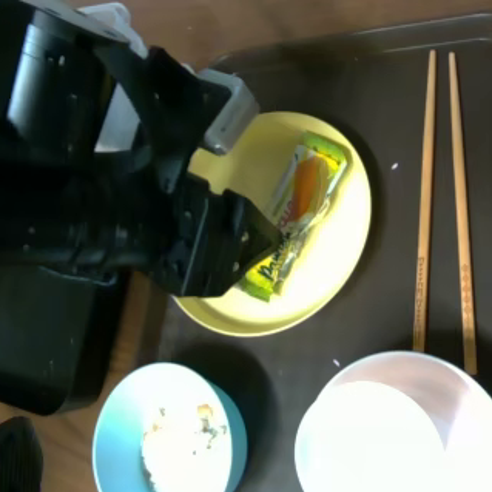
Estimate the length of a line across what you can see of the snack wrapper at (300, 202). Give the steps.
Actual size ~ 13.4 cm
Opposite edges: (255, 296), (330, 141)
Size in pixels = sqrt((330 - 255)**2 + (296 - 141)**2) = 172 px
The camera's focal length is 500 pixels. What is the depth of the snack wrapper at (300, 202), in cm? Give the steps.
Distance = focal length * actual size / size in pixels = 500 * 13.4 / 172 = 39.0 cm
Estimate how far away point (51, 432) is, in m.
0.454
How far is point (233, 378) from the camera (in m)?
0.391
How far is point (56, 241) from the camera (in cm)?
25.0
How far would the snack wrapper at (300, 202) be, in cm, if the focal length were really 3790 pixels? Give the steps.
Distance = focal length * actual size / size in pixels = 3790 * 13.4 / 172 = 295.3 cm
